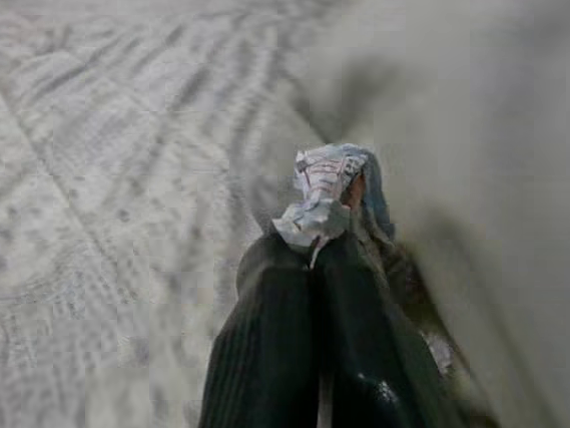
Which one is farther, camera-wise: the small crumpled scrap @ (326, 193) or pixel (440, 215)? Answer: I think pixel (440, 215).
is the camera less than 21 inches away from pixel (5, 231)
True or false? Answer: true
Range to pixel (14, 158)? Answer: 11.5 inches or so.
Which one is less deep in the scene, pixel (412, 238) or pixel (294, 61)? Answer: Pixel (412, 238).
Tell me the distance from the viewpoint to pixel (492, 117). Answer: I'd say 4.9 inches.
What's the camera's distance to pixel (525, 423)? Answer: Roughly 4.8 inches from the viewpoint.
